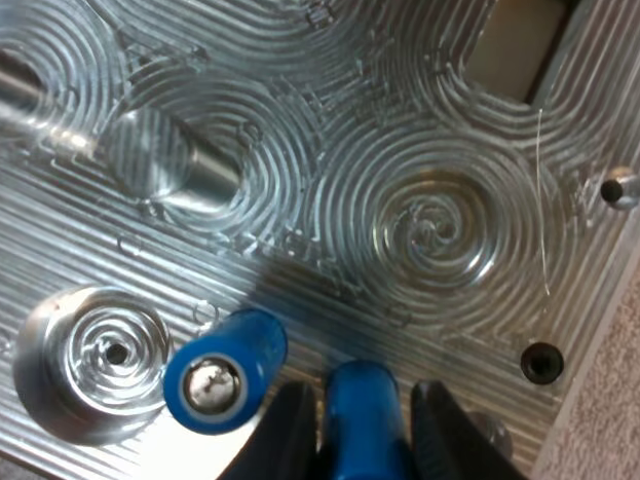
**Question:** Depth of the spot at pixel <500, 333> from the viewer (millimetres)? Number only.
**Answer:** 155

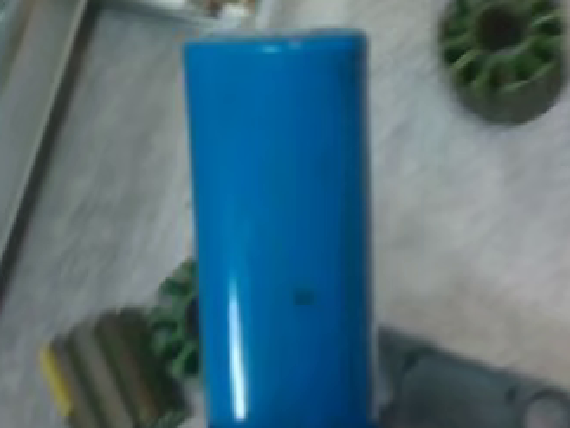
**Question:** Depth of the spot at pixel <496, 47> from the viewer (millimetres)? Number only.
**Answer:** 328

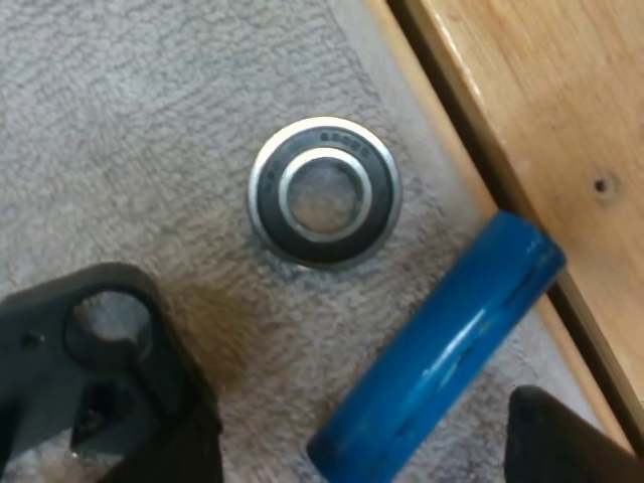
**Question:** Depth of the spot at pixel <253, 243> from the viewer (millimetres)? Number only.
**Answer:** 120

